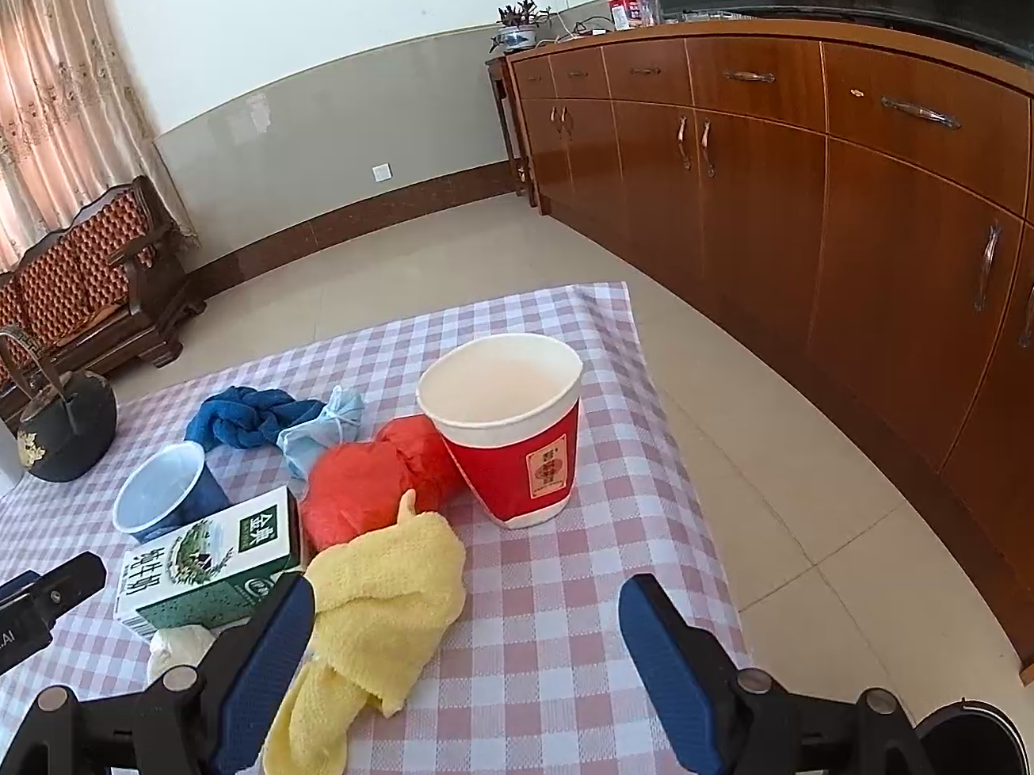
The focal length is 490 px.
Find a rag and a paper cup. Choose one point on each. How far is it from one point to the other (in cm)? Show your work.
Rag: at (391, 588), depth ~ 18.1 cm
Paper cup: at (501, 398), depth ~ 21.4 cm
Offset across the image ~ 8.8 cm
Depth offset = 21.4 - 18.1 = 3.3 cm
Total distance = sqrt(offset across the image**2 + depth offset**2) = sqrt(8.8**2 + 3.3**2) = 9.4 cm
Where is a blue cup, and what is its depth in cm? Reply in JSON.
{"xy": [166, 473], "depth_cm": 30.7}
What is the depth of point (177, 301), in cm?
199.4
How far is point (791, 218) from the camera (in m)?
0.683
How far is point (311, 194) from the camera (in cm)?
218.3
